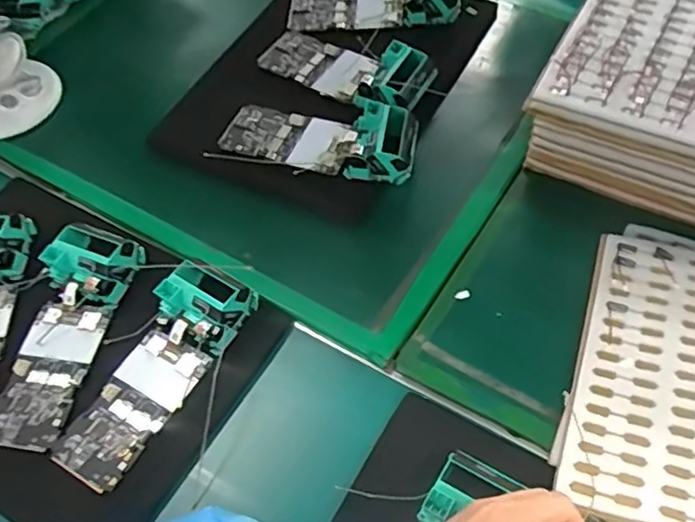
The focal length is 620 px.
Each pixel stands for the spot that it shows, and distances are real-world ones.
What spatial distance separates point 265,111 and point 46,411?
1.134ft

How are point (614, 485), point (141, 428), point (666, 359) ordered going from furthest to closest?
point (141, 428) → point (666, 359) → point (614, 485)

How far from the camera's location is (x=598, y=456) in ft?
1.382

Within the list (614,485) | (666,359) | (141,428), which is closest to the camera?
(614,485)

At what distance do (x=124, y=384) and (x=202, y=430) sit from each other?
0.257 ft

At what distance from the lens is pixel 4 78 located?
0.676m

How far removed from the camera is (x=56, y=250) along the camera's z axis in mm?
568

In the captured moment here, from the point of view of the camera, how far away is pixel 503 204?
58.5 cm

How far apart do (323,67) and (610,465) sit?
488 millimetres

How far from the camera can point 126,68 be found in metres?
0.757

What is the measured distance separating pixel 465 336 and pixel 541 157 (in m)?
0.193

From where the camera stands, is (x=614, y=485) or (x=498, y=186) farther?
(x=498, y=186)

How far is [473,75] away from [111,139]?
41.0 cm

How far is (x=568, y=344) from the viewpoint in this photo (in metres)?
0.501

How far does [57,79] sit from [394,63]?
0.377 metres

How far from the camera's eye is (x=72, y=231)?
1.944 feet

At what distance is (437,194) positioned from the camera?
59.9cm

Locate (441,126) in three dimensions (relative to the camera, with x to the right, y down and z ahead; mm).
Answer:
(99, -137, 652)

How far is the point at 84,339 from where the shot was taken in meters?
0.559

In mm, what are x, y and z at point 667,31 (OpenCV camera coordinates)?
(279, -198, 535)

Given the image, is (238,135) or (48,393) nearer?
(48,393)

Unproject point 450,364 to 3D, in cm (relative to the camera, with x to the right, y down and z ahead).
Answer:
(8.6, 8.5, 50.3)

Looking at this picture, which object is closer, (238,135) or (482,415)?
(482,415)
